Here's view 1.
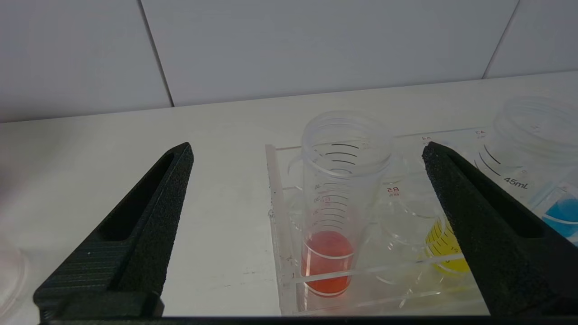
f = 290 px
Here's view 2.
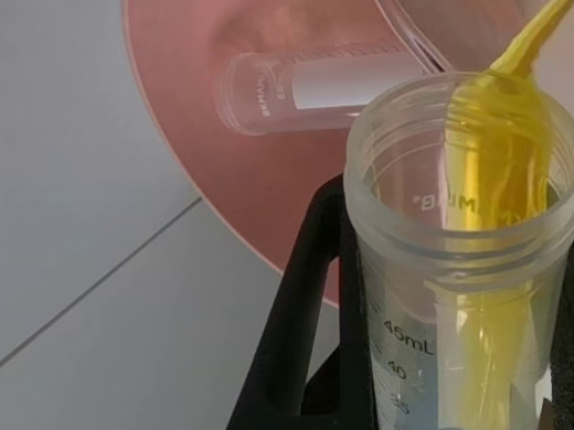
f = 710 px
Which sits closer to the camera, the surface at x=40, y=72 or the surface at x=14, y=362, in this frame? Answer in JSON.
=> {"value": "surface at x=40, y=72"}
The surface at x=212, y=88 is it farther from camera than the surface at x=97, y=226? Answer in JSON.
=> {"value": false}
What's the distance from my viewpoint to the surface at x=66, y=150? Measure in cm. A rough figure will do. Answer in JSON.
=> {"value_cm": 35}
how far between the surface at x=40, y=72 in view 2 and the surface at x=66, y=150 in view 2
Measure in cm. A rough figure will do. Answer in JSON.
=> {"value_cm": 5}
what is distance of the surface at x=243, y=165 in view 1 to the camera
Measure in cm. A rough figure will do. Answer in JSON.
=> {"value_cm": 27}
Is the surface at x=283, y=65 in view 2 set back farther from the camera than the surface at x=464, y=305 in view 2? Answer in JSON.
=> {"value": true}
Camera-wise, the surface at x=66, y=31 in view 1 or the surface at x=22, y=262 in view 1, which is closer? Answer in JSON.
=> {"value": "surface at x=22, y=262 in view 1"}
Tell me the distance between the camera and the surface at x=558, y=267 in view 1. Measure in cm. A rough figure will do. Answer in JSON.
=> {"value_cm": 6}
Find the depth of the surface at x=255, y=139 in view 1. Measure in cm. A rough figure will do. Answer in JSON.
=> {"value_cm": 30}
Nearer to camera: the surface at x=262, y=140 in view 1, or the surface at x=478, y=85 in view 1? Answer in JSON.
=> {"value": "surface at x=262, y=140 in view 1"}
